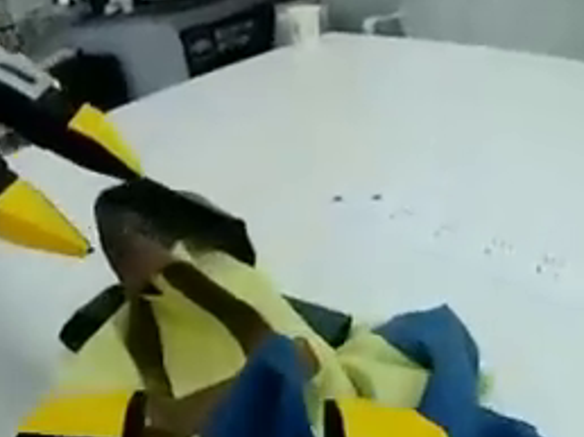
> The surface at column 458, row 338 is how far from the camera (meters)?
0.193m.
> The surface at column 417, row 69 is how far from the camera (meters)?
0.739m.
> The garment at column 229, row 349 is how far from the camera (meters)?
0.212m.
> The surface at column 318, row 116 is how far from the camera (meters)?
0.593m.
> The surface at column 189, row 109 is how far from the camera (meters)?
0.678m.
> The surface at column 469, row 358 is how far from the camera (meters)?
0.190m.
